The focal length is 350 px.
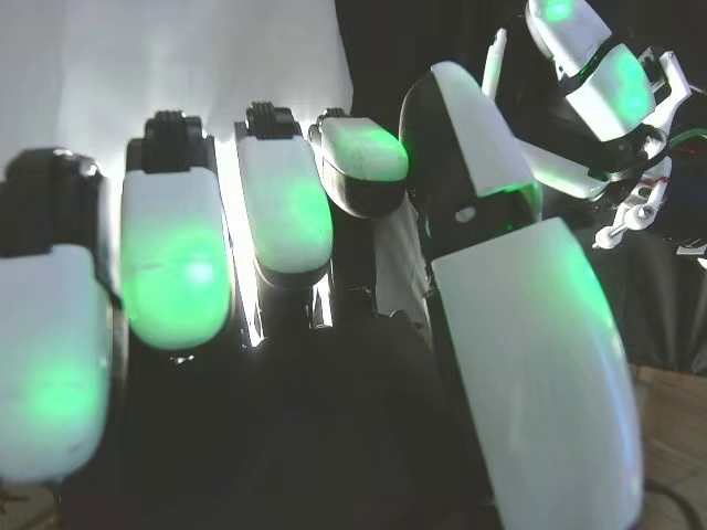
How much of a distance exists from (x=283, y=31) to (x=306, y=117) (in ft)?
0.555

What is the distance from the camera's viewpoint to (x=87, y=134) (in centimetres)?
37.5

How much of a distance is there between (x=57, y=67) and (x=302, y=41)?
42.4 centimetres

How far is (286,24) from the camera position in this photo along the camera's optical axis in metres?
0.580

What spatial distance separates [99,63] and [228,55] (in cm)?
18.8

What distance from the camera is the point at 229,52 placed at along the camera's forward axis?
49.9 cm

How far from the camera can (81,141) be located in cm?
37.2

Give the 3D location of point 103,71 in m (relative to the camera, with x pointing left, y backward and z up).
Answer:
(0.276, -0.366, 0.223)

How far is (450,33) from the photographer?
3.310ft

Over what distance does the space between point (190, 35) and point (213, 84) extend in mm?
69

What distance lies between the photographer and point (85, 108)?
1.197 ft

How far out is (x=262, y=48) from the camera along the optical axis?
21.71 inches

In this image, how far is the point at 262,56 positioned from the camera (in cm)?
56.1

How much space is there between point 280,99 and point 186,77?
0.686 feet

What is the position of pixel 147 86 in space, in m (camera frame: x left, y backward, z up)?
(0.254, -0.413, 0.230)

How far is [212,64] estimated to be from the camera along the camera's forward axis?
1.578 ft

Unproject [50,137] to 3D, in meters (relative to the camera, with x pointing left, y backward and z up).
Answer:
(0.317, -0.346, 0.143)
